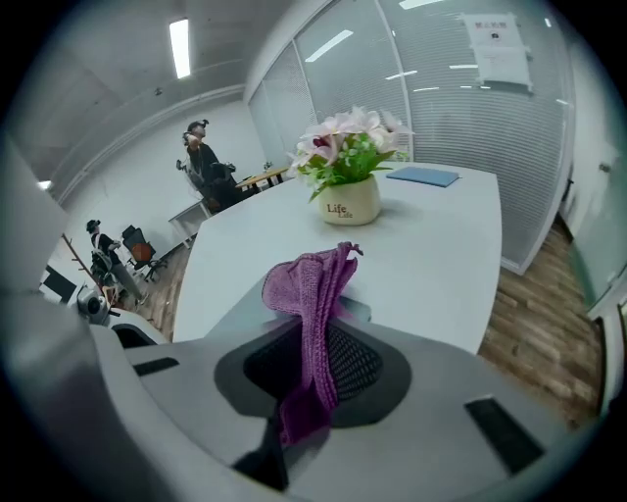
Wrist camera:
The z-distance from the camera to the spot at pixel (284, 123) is 207.2 cm.
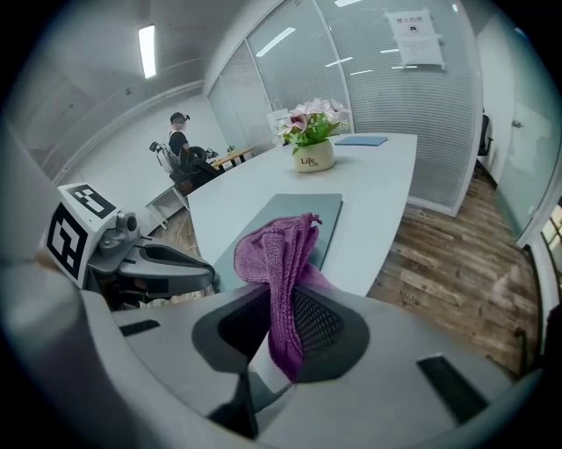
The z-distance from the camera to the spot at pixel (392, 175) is 24.2 cm.
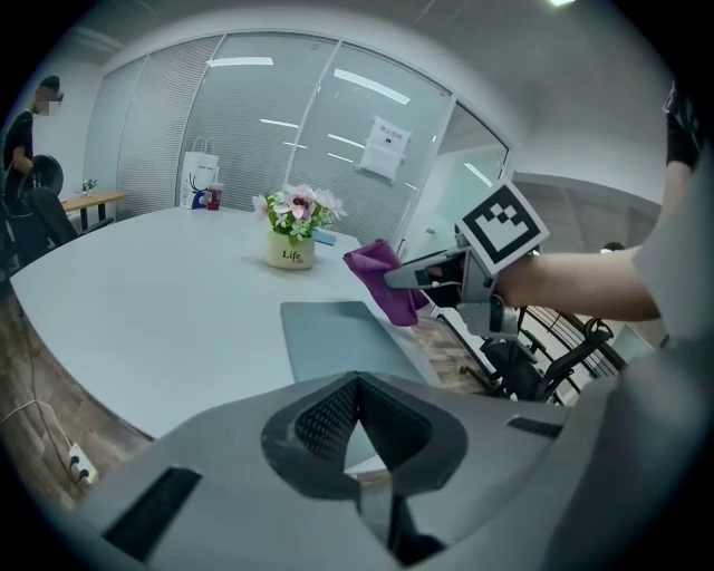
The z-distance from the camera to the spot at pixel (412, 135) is 111.7 cm.
